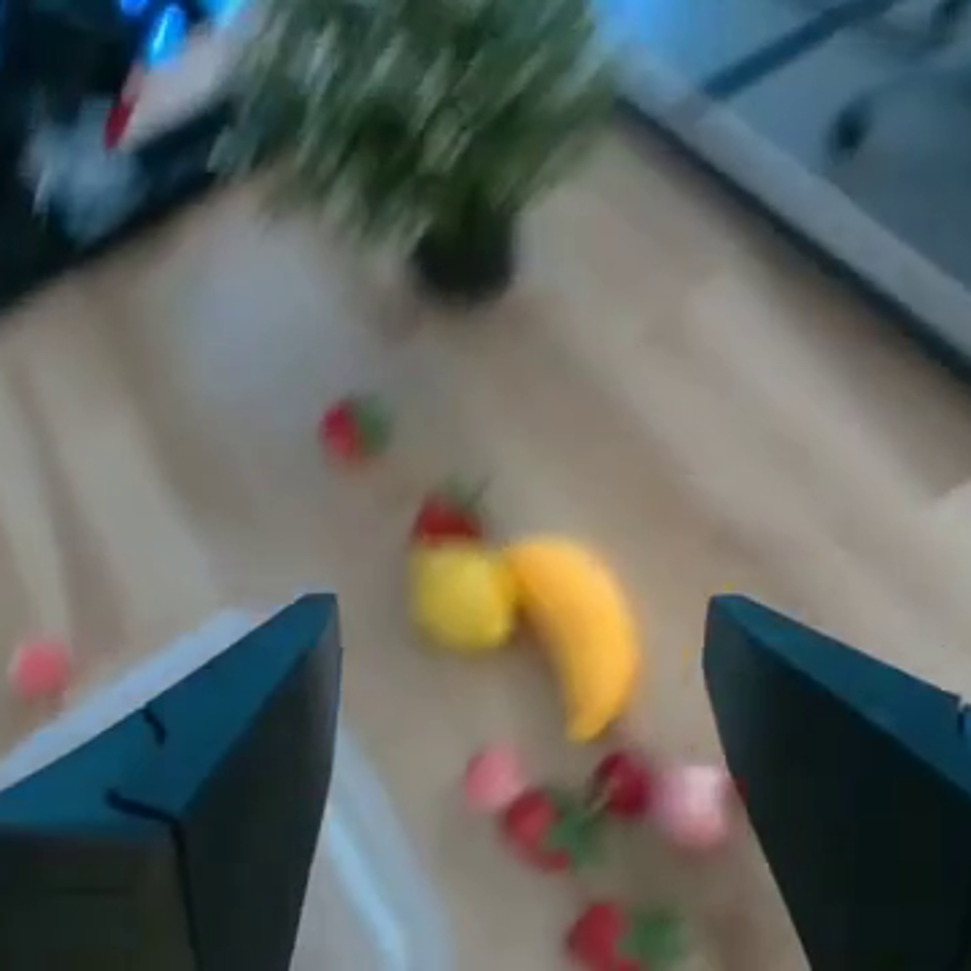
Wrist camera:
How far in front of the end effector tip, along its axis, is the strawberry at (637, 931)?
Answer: That'd be 14.6 cm.
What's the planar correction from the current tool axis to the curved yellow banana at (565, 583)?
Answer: Go 3.4 cm right and 12.0 cm down.
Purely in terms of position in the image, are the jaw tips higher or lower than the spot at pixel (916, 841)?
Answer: The jaw tips are higher in the image.
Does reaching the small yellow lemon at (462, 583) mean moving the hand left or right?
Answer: I'm going with left.
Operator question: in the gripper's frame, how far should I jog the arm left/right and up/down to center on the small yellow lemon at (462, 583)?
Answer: The gripper should go 1.1 cm left and 12.1 cm down.
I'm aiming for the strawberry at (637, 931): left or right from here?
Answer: Looks like right.
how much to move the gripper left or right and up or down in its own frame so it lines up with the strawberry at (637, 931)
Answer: The in-plane displacement from the gripper axis to the strawberry at (637, 931) amounts to 5.3 cm right and 20.9 cm down.
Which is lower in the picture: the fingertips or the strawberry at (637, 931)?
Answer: The strawberry at (637, 931) is lower in the picture.
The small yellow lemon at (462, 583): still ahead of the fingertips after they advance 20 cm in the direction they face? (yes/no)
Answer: Yes.
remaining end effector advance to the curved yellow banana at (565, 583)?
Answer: That'd be 25.1 cm.
